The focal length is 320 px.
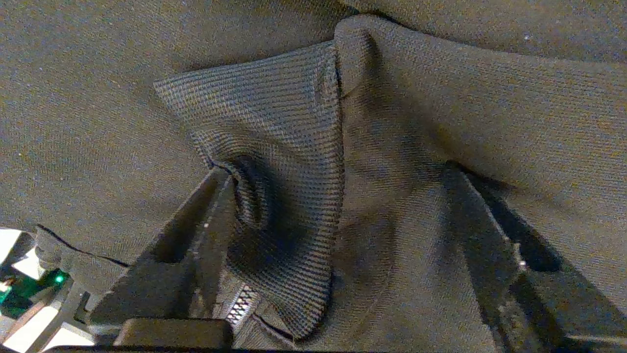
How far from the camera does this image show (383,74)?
94mm

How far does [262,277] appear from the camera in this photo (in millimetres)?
120

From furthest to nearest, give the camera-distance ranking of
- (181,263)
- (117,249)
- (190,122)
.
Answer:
(117,249) → (190,122) → (181,263)

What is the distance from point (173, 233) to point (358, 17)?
76mm

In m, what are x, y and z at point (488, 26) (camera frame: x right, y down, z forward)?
(0.046, -0.040, 0.083)

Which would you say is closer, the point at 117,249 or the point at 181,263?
the point at 181,263

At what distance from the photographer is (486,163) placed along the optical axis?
0.102 m

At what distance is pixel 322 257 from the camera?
112 millimetres

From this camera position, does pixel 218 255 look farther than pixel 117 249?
No

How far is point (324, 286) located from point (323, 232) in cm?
2.1

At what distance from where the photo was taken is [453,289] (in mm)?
118

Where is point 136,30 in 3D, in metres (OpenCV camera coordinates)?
(-0.056, -0.046, 0.098)

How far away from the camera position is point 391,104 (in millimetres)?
99

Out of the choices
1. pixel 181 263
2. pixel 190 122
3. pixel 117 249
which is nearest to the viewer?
pixel 181 263

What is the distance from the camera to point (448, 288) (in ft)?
0.389

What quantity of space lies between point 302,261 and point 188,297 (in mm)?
50

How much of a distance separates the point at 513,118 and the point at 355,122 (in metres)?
0.046

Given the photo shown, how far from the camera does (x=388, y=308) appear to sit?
0.127 m

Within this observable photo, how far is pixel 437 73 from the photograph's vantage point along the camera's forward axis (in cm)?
8.8

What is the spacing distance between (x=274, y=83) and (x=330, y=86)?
0.057 ft

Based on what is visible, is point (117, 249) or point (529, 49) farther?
point (117, 249)

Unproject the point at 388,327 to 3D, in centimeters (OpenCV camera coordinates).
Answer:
(3.0, 6.2, 13.0)

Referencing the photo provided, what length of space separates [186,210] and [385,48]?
2.82 inches
